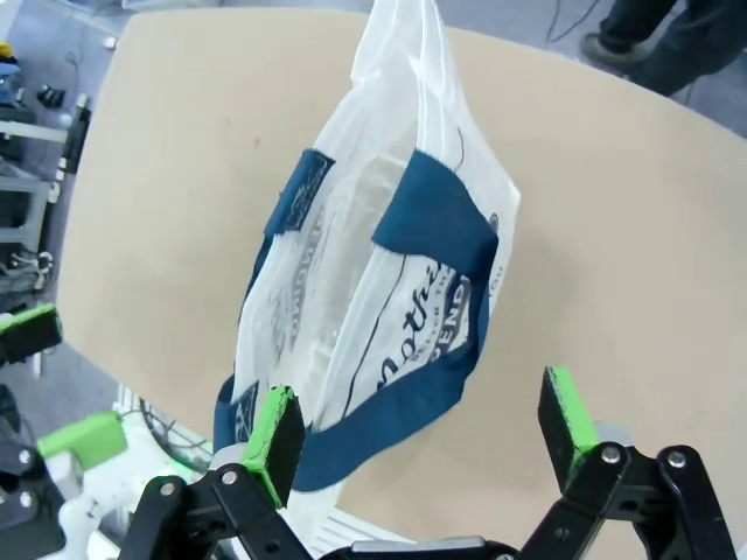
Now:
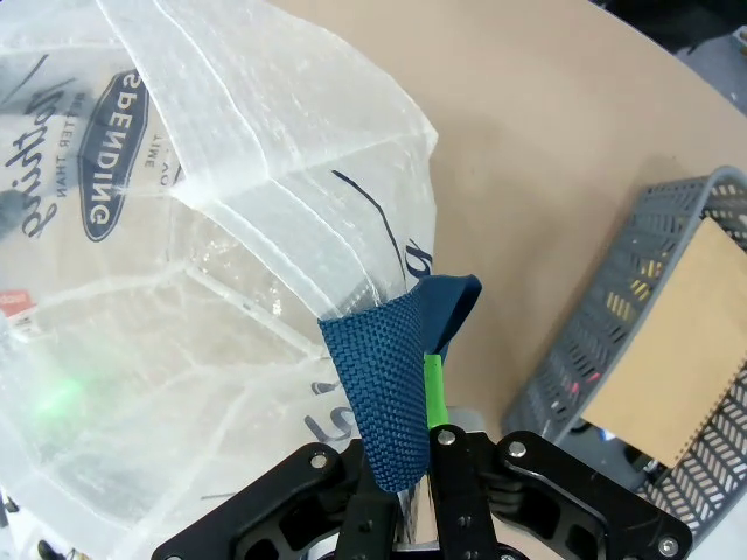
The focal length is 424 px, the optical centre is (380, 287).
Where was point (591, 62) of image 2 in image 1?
[610, 134]
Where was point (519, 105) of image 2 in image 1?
[559, 184]
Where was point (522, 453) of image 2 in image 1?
on the gripper
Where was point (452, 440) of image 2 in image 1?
on the gripper
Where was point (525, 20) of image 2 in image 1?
[551, 108]
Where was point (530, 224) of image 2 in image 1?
[582, 283]
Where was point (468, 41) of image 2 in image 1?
[508, 135]
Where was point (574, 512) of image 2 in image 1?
on the gripper
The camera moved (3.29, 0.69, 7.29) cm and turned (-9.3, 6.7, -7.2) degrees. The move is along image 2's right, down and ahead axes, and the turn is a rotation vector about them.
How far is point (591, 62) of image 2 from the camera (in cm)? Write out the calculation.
In image 1: (610, 134)
Lens distortion: too large to triangulate
Depth by eye ≈ 31.1 cm
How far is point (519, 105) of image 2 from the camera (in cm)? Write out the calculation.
In image 1: (559, 184)
Lens distortion: too large to triangulate
Depth by eye ≈ 32.9 cm
